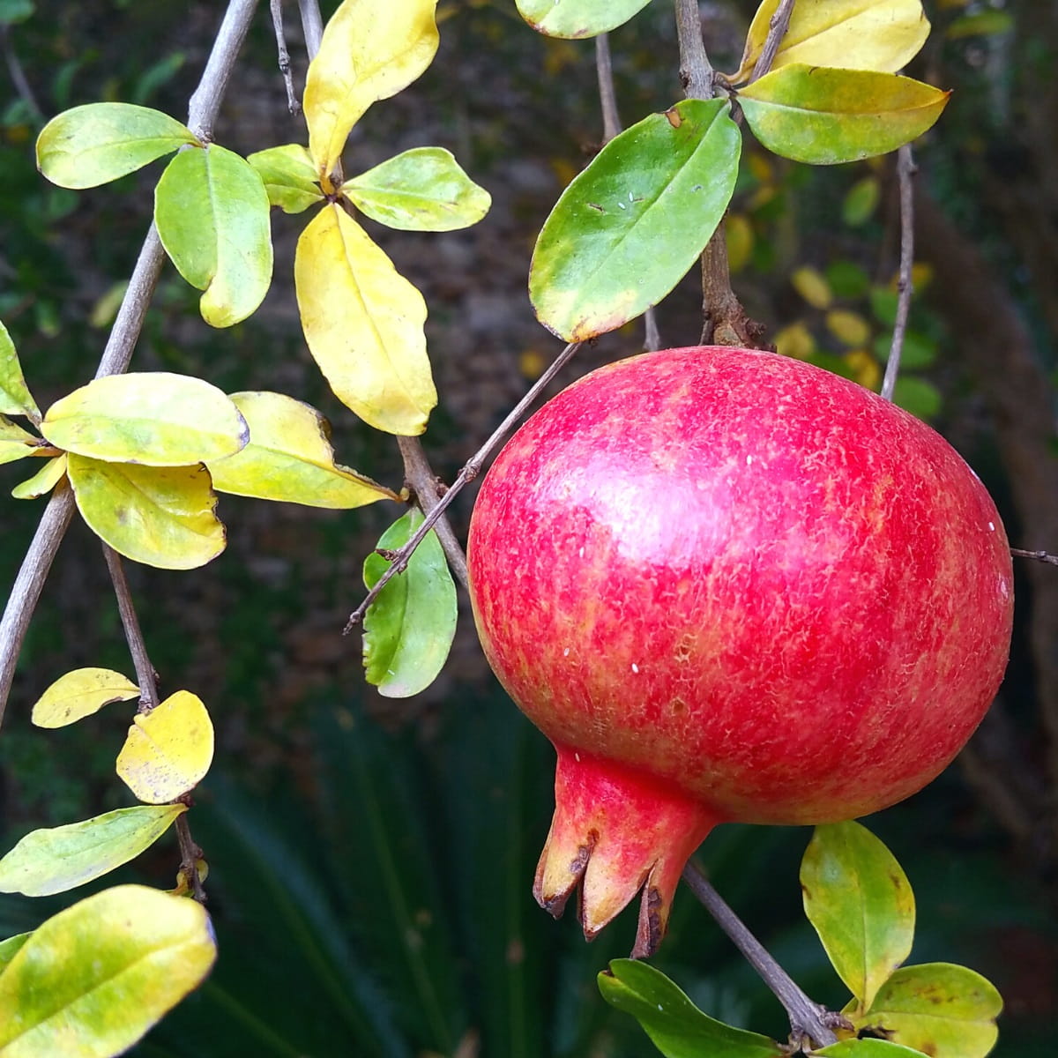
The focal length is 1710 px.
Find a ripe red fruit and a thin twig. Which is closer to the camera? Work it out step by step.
Ripe red fruit: pixel (730, 610), depth ≈ 25.3 cm
Thin twig: pixel (459, 483), depth ≈ 28.4 cm
Compare the depths: 25.3 < 28.4
Answer: ripe red fruit
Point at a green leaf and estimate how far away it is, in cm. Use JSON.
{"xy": [635, 220], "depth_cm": 27.5}
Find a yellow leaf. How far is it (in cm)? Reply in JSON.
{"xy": [364, 324], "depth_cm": 29.3}
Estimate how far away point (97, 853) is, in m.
0.273
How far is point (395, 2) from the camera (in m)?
0.293
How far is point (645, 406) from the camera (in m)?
0.266
